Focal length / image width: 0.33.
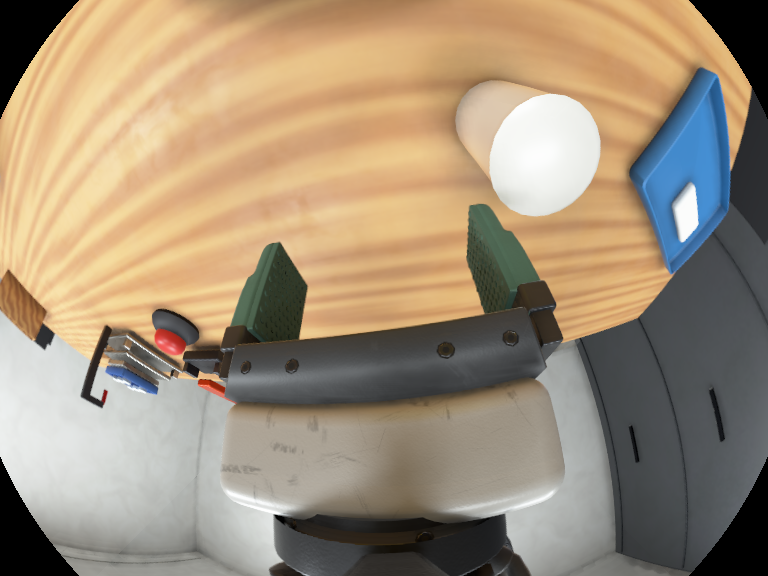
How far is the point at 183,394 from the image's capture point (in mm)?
2751

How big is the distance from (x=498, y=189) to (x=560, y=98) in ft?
0.211

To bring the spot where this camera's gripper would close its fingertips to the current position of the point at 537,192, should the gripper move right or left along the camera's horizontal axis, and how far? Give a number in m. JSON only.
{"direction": "right", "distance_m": 0.092}

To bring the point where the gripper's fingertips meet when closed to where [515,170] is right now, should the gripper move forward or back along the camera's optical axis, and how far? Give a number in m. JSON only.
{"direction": "back", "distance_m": 0.019}

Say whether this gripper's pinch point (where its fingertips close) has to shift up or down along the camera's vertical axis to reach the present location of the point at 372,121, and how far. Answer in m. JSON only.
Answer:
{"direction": "up", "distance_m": 0.103}

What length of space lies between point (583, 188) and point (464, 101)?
0.101 meters

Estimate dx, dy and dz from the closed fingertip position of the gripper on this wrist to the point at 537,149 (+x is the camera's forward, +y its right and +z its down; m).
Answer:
(-0.030, 0.082, -0.051)

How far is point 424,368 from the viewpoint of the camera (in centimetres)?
6.0

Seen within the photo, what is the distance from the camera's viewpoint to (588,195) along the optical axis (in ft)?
0.664

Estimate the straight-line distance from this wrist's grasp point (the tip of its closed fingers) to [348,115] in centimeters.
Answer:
11.2

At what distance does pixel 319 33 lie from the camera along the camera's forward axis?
0.335 ft

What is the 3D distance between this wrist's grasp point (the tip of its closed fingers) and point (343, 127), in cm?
10.9

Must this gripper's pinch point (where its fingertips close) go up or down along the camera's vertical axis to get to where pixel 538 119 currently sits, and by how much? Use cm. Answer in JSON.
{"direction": "up", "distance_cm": 6.1}

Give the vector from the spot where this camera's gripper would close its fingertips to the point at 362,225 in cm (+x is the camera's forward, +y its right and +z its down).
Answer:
(10.7, -1.7, -4.0)

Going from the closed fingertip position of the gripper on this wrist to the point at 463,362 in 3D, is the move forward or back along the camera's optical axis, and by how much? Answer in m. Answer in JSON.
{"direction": "back", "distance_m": 0.071}

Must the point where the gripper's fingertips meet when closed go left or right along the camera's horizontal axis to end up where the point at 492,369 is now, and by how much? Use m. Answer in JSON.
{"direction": "right", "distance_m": 0.030}

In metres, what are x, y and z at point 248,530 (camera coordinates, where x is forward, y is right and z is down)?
(1.861, -1.779, 3.184)

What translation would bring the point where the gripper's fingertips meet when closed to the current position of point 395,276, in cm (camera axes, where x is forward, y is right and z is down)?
(16.7, 1.7, 0.7)

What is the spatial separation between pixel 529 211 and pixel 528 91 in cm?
7.3

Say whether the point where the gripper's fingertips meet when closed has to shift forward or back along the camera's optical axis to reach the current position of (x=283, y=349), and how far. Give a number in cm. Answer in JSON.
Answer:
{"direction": "back", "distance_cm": 5.8}
